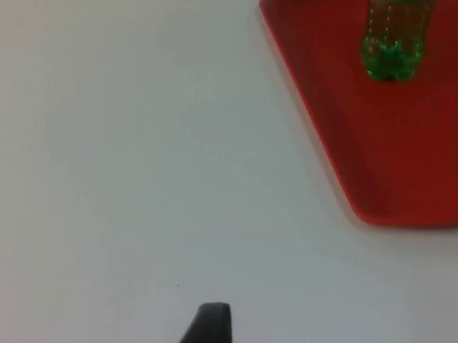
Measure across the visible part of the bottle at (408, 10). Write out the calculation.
Physical span ≈ 5.6 cm
Endpoints: (368, 5), (431, 13)
Span in the image = √((431 - 368)² + (13 - 5)²) = 64 px
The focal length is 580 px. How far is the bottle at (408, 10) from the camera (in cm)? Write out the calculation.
Distance = focal length · physical span / span in the image = 580 · 5.6 / 64 = 50.8 cm
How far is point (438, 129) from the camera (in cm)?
54.2
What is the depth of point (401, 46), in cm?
55.4
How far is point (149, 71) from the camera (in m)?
0.61
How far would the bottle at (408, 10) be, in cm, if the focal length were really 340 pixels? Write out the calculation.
Distance = focal length · physical span / span in the image = 340 · 5.6 / 64 = 29.7 cm
